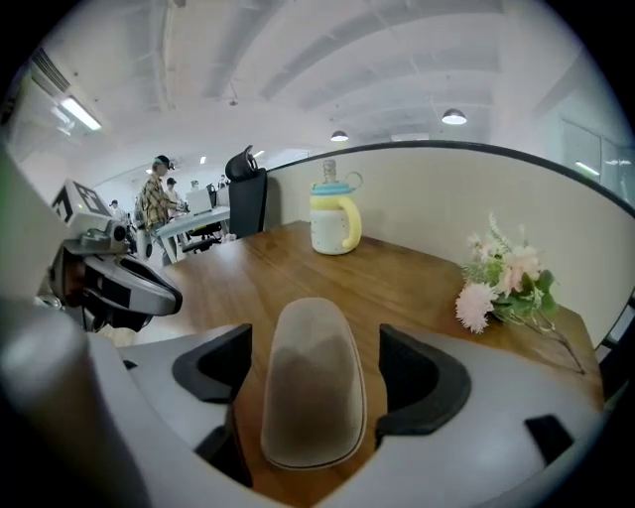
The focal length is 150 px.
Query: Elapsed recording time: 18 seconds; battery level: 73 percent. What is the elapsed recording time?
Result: 18 seconds.
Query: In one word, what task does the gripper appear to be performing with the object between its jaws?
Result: Grasping.
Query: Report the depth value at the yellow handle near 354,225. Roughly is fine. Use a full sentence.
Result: The estimated depth of the yellow handle near 354,225 from the camera is 27 centimeters.
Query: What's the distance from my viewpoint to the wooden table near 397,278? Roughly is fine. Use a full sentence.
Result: Along the camera's viewing axis, the wooden table near 397,278 is 26 centimeters out.
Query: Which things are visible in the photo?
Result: The photo shows a wooden table, a bottle with a yellow handle, a bunch of flowers, a rounded beige object between black gripper jaws, an office chair, ceiling lamps and people in the background.
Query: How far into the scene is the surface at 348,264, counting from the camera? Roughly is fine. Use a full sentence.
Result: Looking through the camera, the surface at 348,264 is about 32 centimeters away.
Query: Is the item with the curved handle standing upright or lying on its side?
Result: It is standing upright.
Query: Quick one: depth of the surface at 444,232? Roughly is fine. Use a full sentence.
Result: The surface at 444,232 lies at roughly 29 centimeters from the camera.
